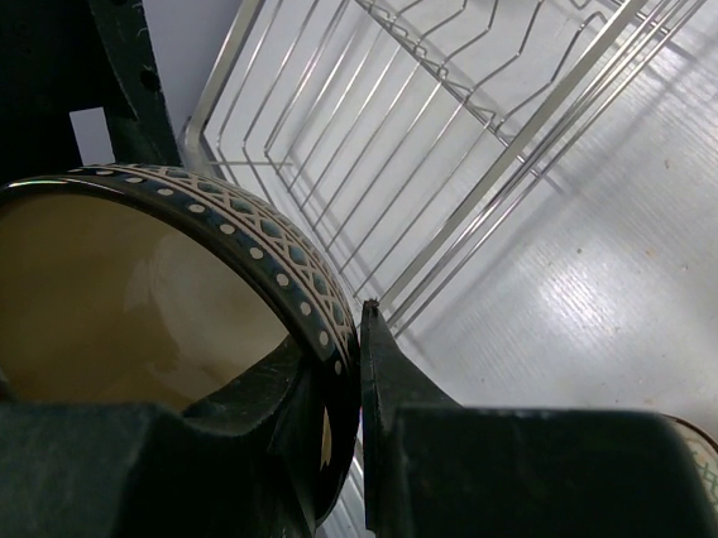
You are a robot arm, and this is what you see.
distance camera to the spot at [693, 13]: 290 mm
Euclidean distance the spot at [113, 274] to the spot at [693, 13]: 345 mm
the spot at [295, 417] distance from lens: 84 mm
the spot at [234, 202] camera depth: 108 mm
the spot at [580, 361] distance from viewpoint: 339 mm
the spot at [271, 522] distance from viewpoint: 70 mm
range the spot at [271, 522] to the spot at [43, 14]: 194 mm
